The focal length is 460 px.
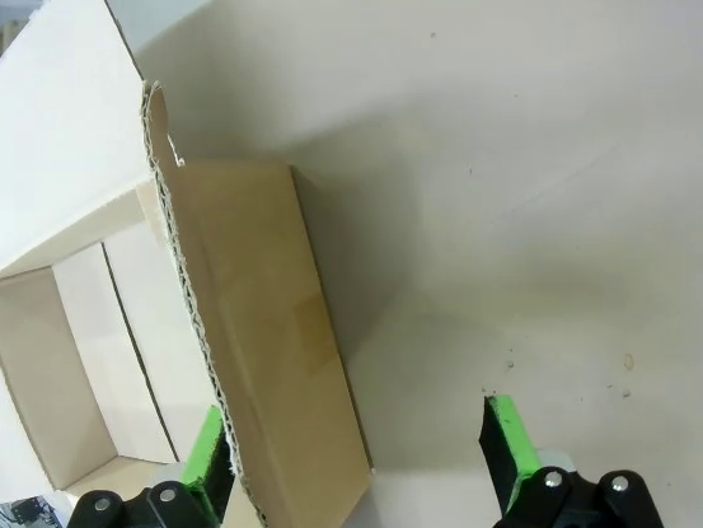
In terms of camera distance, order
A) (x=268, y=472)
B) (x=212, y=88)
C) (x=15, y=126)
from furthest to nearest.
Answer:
1. (x=212, y=88)
2. (x=15, y=126)
3. (x=268, y=472)

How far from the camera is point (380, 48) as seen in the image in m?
0.264

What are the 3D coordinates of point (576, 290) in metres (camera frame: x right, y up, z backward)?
(0.132, -0.015, -0.247)

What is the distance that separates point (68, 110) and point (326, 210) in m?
0.177

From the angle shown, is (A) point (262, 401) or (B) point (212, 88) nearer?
(A) point (262, 401)

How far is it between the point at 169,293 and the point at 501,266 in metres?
0.271

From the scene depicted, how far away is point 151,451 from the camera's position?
17.39 inches

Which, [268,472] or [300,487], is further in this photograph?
[300,487]

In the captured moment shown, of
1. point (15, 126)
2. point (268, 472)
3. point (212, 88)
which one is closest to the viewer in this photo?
point (268, 472)

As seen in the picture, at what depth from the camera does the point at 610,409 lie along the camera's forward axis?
0.250m

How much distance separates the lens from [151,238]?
0.371m

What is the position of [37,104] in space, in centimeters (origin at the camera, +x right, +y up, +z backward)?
(-19.3, 10.1, -22.7)

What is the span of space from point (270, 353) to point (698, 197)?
0.259 meters

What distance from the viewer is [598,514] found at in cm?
8.3

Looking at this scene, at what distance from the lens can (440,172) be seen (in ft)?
0.874

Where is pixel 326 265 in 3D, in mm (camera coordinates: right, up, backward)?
(-17, -1, -310)

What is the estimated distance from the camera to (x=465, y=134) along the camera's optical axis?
25.5 cm

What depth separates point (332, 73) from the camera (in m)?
0.280

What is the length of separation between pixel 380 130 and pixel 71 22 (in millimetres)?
193

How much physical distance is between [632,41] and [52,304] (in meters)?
0.581

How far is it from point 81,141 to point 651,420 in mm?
391

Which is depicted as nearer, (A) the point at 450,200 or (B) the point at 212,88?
(A) the point at 450,200

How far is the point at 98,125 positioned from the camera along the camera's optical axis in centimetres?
22.2
